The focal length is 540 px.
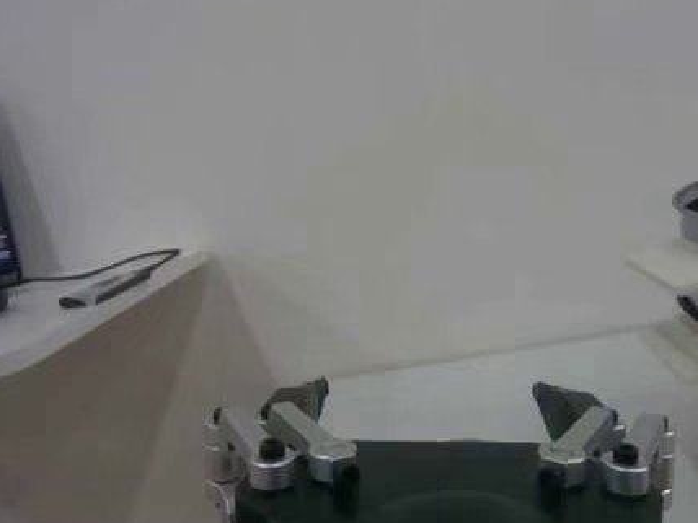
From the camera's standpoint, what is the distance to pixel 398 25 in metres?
0.63

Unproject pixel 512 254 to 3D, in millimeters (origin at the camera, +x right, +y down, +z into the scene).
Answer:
(208, -8, 660)

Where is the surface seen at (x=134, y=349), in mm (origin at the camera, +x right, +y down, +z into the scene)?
(-292, 121, 779)

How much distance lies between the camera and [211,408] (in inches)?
30.78

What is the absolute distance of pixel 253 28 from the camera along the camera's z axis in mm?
656

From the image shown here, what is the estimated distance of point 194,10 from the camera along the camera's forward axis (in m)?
0.66

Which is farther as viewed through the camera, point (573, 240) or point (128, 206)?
point (128, 206)

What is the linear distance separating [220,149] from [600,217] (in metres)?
0.48

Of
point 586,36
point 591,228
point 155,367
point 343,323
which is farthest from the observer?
point 155,367

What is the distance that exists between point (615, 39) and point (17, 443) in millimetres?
987

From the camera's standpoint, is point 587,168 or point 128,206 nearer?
point 587,168

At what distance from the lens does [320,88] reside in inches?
25.89

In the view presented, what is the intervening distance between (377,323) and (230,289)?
0.20m

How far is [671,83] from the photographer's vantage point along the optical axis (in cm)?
58.5

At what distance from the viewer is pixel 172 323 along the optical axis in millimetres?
760

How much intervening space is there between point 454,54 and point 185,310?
0.48 metres

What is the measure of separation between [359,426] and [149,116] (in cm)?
45.8

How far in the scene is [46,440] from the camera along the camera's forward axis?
83.9 cm

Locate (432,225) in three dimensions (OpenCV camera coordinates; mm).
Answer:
(107, -45, 670)

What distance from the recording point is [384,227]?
68.1 centimetres

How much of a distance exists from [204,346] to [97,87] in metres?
0.36

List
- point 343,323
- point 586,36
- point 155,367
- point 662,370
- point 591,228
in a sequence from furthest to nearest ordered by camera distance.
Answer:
point 155,367 → point 343,323 → point 591,228 → point 586,36 → point 662,370

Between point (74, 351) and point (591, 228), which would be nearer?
point (591, 228)
